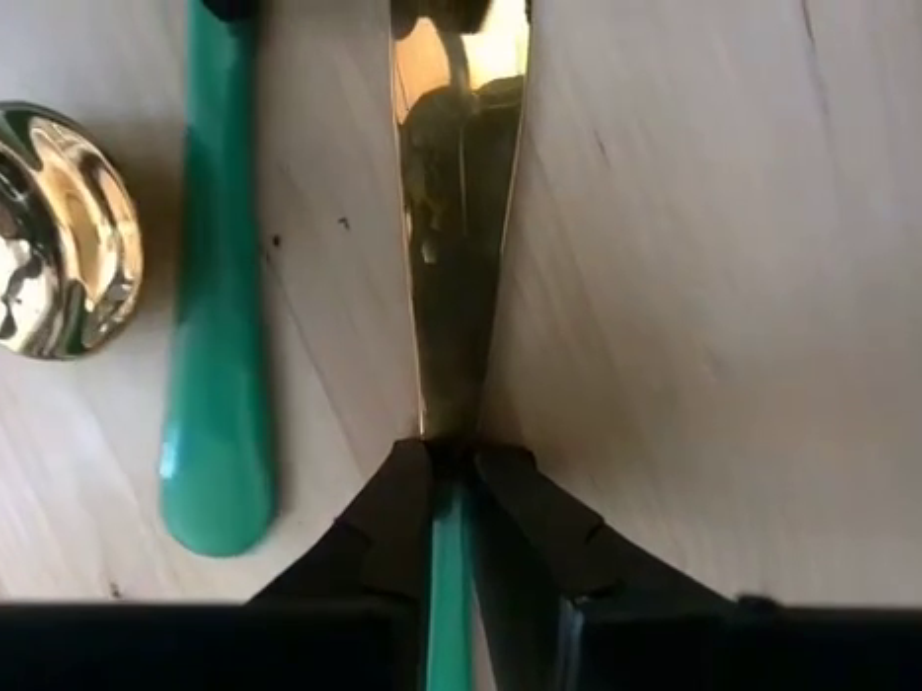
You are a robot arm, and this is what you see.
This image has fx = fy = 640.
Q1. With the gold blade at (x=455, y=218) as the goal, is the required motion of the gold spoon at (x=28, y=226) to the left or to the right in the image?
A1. Right.

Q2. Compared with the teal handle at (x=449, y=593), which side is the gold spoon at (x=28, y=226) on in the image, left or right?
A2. Left.

